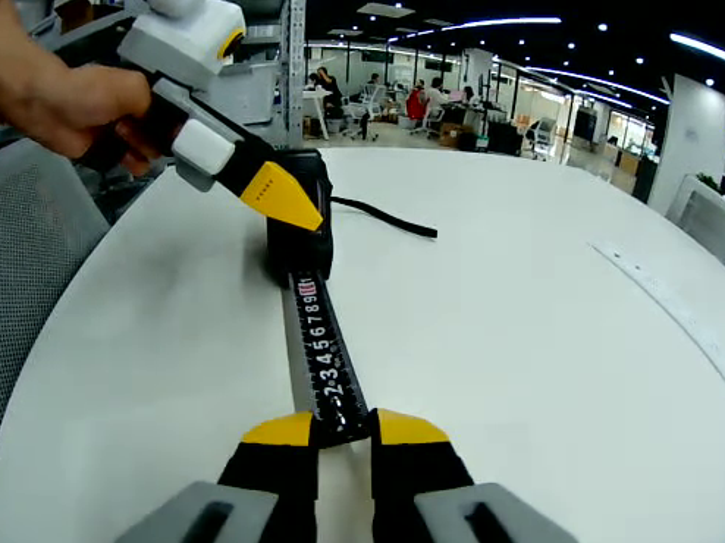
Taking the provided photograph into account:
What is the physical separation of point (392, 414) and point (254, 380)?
0.267ft

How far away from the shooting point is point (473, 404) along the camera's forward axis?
0.143m

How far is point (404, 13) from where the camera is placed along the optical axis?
4.100 metres

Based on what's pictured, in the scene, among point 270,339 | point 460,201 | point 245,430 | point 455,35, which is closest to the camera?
point 245,430

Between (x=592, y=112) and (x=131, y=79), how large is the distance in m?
7.290

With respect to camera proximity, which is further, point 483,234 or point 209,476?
point 483,234

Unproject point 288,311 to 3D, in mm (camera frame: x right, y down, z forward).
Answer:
(-47, 26, 193)

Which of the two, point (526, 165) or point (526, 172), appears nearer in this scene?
point (526, 172)

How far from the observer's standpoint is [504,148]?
4226mm

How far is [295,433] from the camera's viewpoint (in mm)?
85

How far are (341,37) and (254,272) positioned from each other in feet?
22.151

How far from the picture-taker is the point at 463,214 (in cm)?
34.2

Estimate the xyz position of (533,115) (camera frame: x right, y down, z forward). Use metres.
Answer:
(3.415, -3.047, 4.910)

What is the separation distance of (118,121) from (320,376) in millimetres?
188

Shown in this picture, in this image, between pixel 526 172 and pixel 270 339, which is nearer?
pixel 270 339

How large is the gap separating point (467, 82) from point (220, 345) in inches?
256.31

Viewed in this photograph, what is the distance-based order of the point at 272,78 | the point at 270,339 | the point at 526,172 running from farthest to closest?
the point at 272,78 → the point at 526,172 → the point at 270,339

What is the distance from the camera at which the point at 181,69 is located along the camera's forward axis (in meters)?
0.132

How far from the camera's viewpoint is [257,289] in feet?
0.688

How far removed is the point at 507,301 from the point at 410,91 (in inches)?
240.65

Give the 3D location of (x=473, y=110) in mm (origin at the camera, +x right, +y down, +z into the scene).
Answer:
(1761, -2496, 4191)

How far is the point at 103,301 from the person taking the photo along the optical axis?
0.585ft

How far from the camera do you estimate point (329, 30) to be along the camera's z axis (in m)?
4.857
